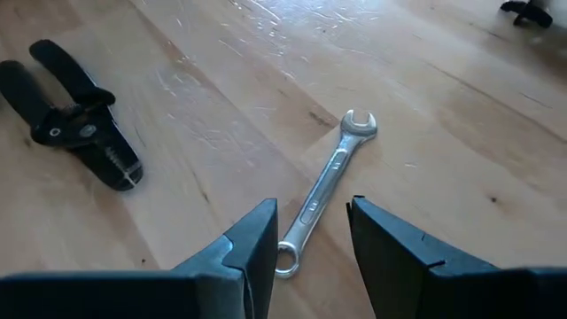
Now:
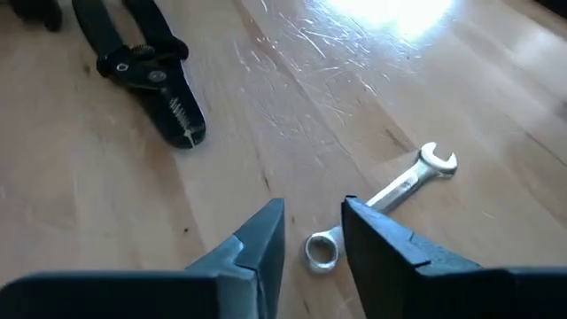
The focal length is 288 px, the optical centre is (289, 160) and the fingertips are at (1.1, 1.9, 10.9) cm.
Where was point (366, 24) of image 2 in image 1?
[279, 8]
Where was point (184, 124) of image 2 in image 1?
[122, 168]
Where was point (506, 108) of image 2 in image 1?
[426, 54]
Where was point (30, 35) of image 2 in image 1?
out of view
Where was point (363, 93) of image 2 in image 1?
[284, 82]
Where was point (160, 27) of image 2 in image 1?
[83, 82]
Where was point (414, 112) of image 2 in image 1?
[334, 85]
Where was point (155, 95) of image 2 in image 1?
[91, 147]
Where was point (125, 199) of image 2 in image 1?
[86, 249]
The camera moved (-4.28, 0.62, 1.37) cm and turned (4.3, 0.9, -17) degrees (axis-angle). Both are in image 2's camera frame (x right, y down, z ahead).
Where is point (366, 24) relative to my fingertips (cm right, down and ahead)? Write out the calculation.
Match in image 1: (279, 8)
Lens distortion: small
Without the rotation = (279, 8) rotated by (-4.3, -0.9, 17) degrees = (315, 37)
Parallax in x = 315 - 366 = -51 px
Pixels from centre = 315 - 289 = 26 px
Depth = (focal length * move right - pixels from centre * move ahead) / parallax = (288 * (-4.28) - 26 * 1.37) / (-51) = (-1232.64 - 35.62) / (-51) = -1268.26 / (-51) = 24.9 cm
Right of the camera = (x - centre x) * depth / focal length = (366 - 289) * 24.9 / 288 = 6.7 cm
Down from the camera = (y - centre y) * depth / focal length = (24 - 160) * 24.9 / 288 = -11.8 cm
From the fingertips = (right, down, depth) - fingertips = (6.7, -11.8, 24.9) - (1.1, 1.9, 10.9) = (5.6, -13.7, 14.0) cm
Would closing now pinch that exact spot? no
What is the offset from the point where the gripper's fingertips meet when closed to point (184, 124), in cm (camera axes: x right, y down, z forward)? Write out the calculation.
Match in image 1: (122, 168)
Lens distortion: small
Without the rotation = (122, 168) rotated by (-4.3, -0.9, 17) degrees = (118, 139)
Parallax in x = 118 - 184 = -66 px
Pixels from centre = 118 - 289 = -171 px
Depth = (focal length * move right - pixels from centre * move ahead) / parallax = (288 * (-4.28) - (-171) * 1.37) / (-66) = (-1232.64 - (-234.27)) / (-66) = -998.37 / (-66) = 15.1 cm
Right of the camera = (x - centre x) * depth / focal length = (184 - 289) * 15.1 / 288 = -5.5 cm
Down from the camera = (y - centre y) * depth / focal length = (124 - 160) * 15.1 / 288 = -1.9 cm
From the fingertips = (right, down, depth) - fingertips = (-5.5, -1.9, 15.1) - (1.1, 1.9, 10.9) = (-6.6, -3.8, 4.2) cm
Would closing now pinch that exact spot? no
